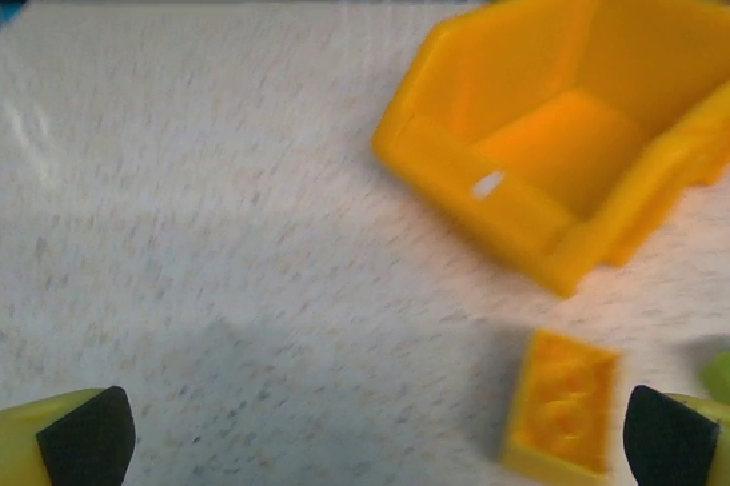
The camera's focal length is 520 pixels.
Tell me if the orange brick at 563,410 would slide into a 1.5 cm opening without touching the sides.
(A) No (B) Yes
(A)
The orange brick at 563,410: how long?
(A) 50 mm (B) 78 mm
(A)
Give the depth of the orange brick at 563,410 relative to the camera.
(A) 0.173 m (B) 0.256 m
(A)
